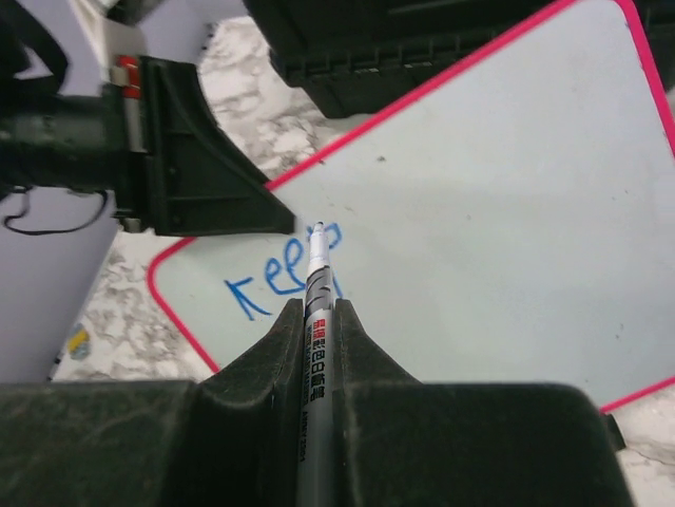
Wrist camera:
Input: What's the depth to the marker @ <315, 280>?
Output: 0.148 m
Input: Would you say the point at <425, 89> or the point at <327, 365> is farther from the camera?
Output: The point at <425, 89>
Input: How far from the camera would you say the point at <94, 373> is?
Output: 0.581 m
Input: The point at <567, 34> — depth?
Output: 0.236 m
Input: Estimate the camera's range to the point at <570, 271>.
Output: 0.286 m
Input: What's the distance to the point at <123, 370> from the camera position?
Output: 0.560 m
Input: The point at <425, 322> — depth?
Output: 0.295 m
